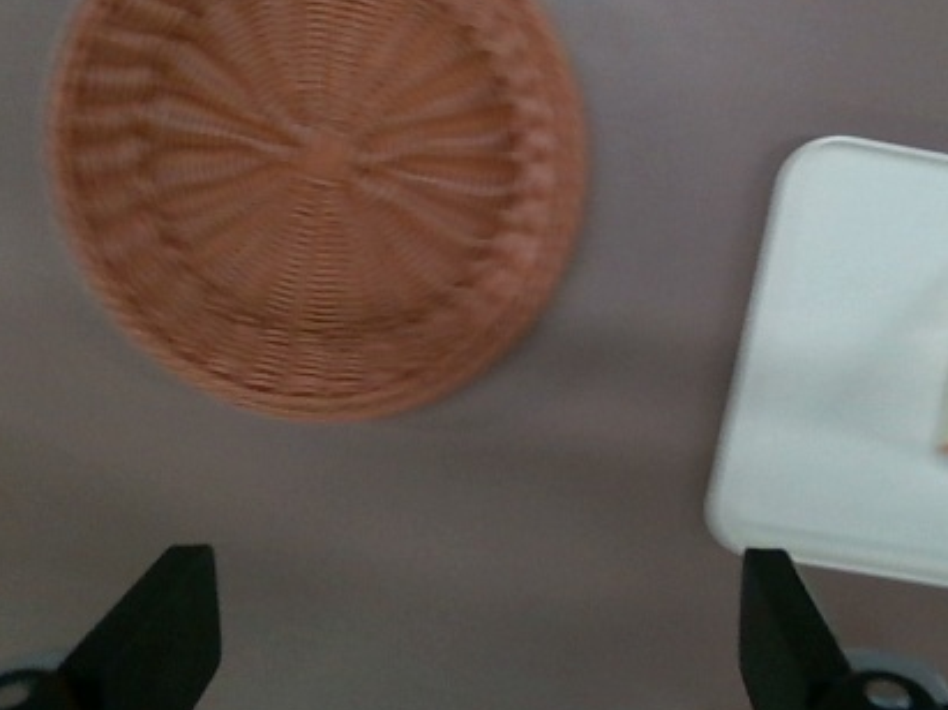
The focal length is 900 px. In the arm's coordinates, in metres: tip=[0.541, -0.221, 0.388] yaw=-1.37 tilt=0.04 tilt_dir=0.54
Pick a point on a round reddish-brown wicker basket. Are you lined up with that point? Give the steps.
Round reddish-brown wicker basket: at (319, 146)
Where the gripper would land: (536, 293)
Offset right in the picture: about -0.127 m
Offset up in the picture: about 0.082 m
Picture right, in the arm's axes = (cos(yaw), sin(yaw)) = (cos(-1.37), sin(-1.37)) = (0.199, -0.980)
Picture up, in the arm's axes = (-sin(yaw), cos(yaw)) = (0.980, 0.199)
Move = offset right * picture right + offset up * picture up = -0.127 * (0.199, -0.980) + 0.082 * (0.980, 0.199) = (0.055, 0.141) m
Target = tip + move = (0.541, -0.221) + (0.055, 0.141) = (0.596, -0.080) m
Length of the move = sqrt(0.055^2 + 0.141^2) = 0.151 m
Lined up (within 0.02 m)? 0.151 >= 0.02, so no
